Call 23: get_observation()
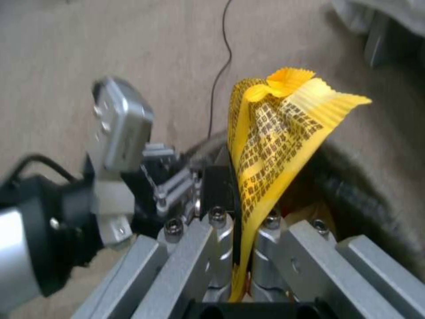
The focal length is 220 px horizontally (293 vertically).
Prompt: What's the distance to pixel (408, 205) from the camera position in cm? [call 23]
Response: approximately 46.7 centimeters

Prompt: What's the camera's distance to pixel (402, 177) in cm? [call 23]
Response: approximately 50.0 centimeters

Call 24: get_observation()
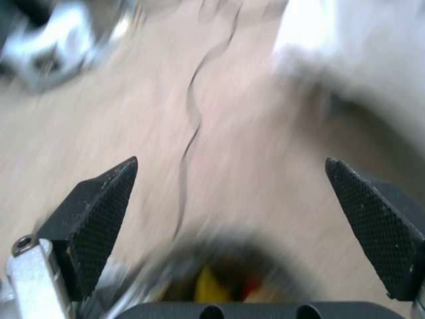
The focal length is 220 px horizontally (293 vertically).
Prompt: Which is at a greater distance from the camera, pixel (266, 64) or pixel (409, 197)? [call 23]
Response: pixel (266, 64)

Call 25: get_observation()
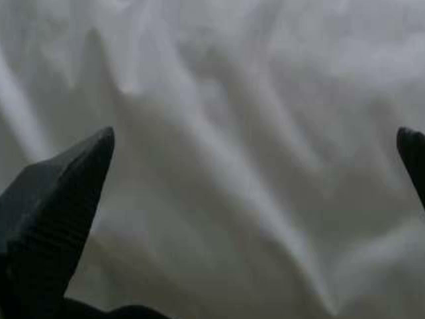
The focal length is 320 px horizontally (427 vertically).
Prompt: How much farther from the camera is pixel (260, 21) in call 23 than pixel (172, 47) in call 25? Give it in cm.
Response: 60.3 centimeters

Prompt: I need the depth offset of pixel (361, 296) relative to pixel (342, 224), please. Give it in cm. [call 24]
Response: approximately -10.8 centimeters

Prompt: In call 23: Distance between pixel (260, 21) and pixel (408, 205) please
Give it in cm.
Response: approximately 66.7 centimeters

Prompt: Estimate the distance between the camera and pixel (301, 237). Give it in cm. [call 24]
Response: approximately 57.0 centimeters

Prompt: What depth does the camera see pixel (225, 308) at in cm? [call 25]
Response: approximately 25.5 centimeters

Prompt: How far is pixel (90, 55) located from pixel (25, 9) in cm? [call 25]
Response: approximately 5.2 centimeters

